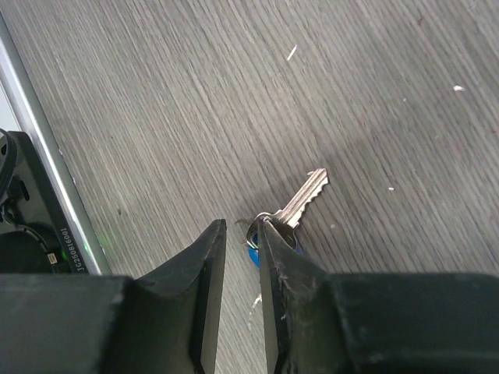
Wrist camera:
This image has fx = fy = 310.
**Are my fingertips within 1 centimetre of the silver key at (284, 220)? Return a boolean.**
False

